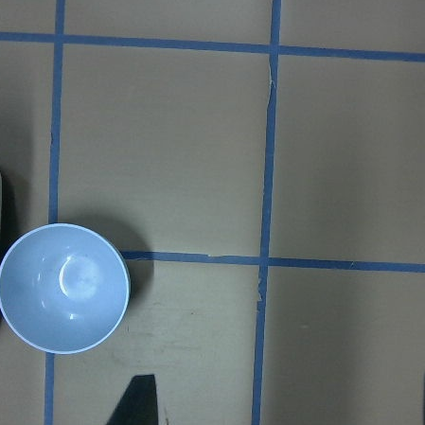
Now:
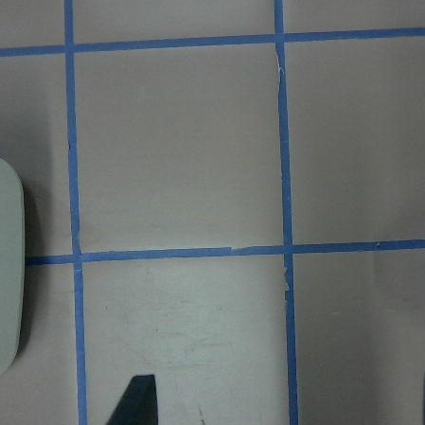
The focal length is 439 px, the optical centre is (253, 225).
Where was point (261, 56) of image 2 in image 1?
[254, 66]
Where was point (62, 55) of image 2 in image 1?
[51, 45]
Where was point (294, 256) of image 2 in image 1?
[270, 268]
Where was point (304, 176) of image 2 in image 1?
[286, 191]
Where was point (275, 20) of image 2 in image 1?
[271, 31]
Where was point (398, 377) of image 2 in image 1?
[359, 392]
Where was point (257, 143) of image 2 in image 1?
[243, 153]
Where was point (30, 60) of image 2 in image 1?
[17, 46]
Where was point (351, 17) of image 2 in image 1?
[347, 35]
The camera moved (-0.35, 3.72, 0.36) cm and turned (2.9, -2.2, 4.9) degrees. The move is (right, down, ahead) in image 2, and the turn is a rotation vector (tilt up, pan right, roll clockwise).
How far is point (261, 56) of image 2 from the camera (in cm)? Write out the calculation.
In image 1: (254, 66)
Lens distortion: small
With the camera's turn undone = (254, 66) rotated by (-2.9, 2.2, -4.9) degrees = (258, 90)
Shift in y = 90 - 56 = 34 px
Pixels from centre = 90 - 225 = -135 px
Depth = (focal length * move down - pixels from centre * move ahead) / shift = (439 * 3.72 - (-135) * 0.36) / 34 = (1633.08 - (-48.6)) / 34 = 1681.68 / 34 = 49.5 cm
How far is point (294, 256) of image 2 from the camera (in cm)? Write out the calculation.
In image 1: (270, 268)
Lens distortion: small
With the camera's turn undone = (270, 268) rotated by (-2.9, 2.2, -4.9) degrees = (292, 288)
Shift in y = 288 - 256 = 32 px
Pixels from centre = 288 - 225 = 63 px
Depth = (focal length * move down - pixels from centre * move ahead) / shift = (439 * 3.72 - 63 * 0.36) / 32 = (1633.08 - 22.68) / 32 = 1610.4 / 32 = 50.3 cm
